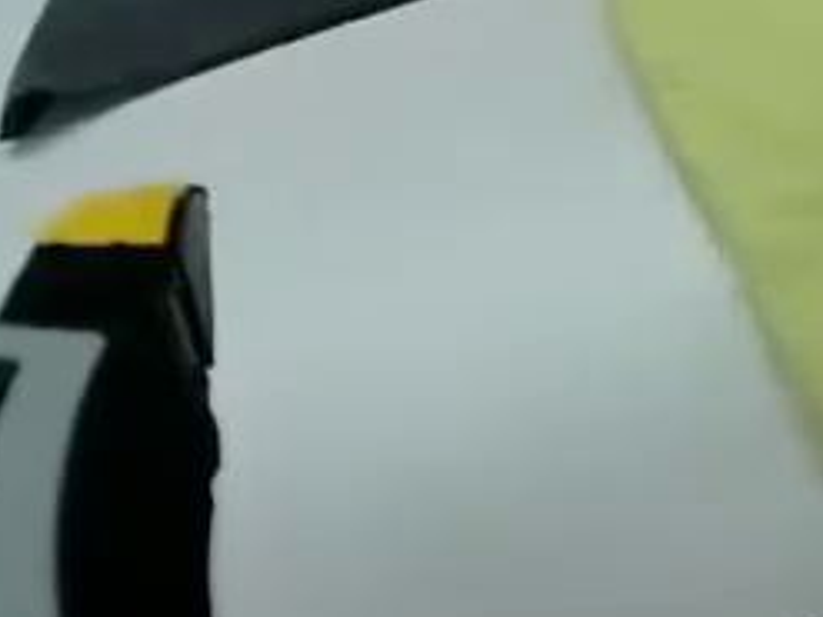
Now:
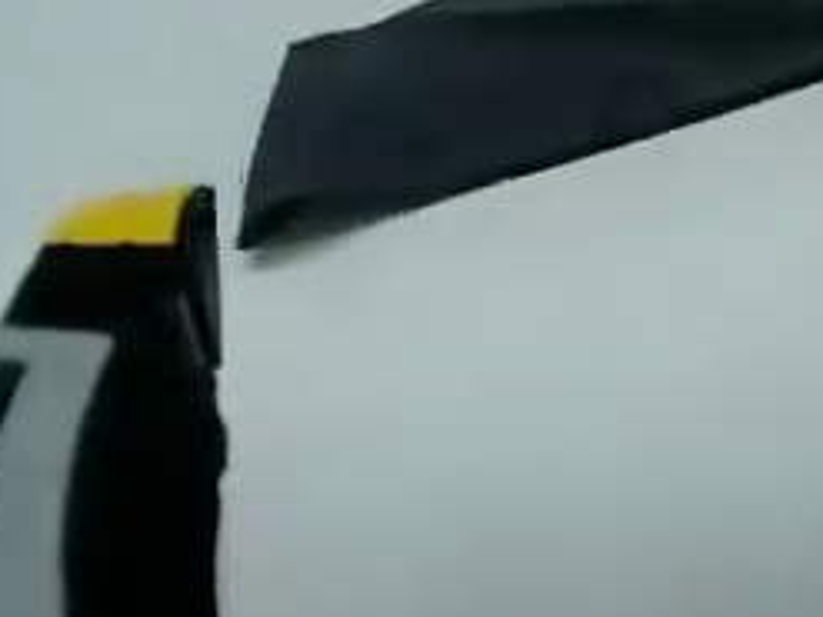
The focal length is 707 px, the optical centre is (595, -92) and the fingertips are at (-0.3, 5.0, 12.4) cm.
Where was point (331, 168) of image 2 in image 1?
[74, 71]
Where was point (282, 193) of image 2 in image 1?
[29, 89]
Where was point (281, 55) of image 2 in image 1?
out of view
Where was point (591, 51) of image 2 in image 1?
out of view
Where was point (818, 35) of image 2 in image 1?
out of view
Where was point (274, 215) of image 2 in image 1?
[27, 109]
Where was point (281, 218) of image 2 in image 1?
[34, 112]
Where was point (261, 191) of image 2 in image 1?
[15, 91]
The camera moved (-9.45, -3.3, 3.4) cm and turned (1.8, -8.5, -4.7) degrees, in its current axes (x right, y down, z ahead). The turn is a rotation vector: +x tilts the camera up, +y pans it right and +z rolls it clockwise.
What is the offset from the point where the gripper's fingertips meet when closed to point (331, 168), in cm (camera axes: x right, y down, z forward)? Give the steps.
Same point in image 1: (74, 71)
Lens distortion: large, but it mostly cancels out here
Corrected for the turn = (74, 71) rotated by (-1.8, 8.5, 4.7) degrees = (207, 43)
Shift in y = 43 - 168 = -125 px
Pixels from centre = 43 - (-92) = 135 px
Depth = (focal length * move down - pixels from centre * move ahead) / shift = (707 * (-3.3) - 135 * 3.4) / (-125) = (-2333.1 - 459) / (-125) = -2792.1 / (-125) = 22.3 cm
Right of the camera: about -9.2 cm
Down from the camera: about 9.1 cm
Offset = (right, down, depth) - fingertips = (-9.2, 9.1, 22.3) - (-0.3, 5.0, 12.4) = (-8.9, 4.1, 9.9) cm
Would closing now pinch that exact spot? no
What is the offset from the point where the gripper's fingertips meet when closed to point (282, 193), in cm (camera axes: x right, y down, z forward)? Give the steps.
Same point in image 1: (29, 89)
Lens distortion: large, but it mostly cancels out here
Corrected for the turn = (29, 89) rotated by (-1.8, 8.5, 4.7) degrees = (169, 55)
Shift in y = 55 - 193 = -138 px
Pixels from centre = 55 - (-92) = 147 px
Depth = (focal length * move down - pixels from centre * move ahead) / shift = (707 * (-3.3) - 147 * 3.4) / (-138) = (-2333.1 - 499.8) / (-138) = -2832.9 / (-138) = 20.5 cm
Right of the camera: about -10.4 cm
Down from the camera: about 9.5 cm
Offset = (right, down, depth) - fingertips = (-10.4, 9.5, 20.5) - (-0.3, 5.0, 12.4) = (-10.1, 4.5, 8.1) cm
Would closing now pinch that exact spot? no
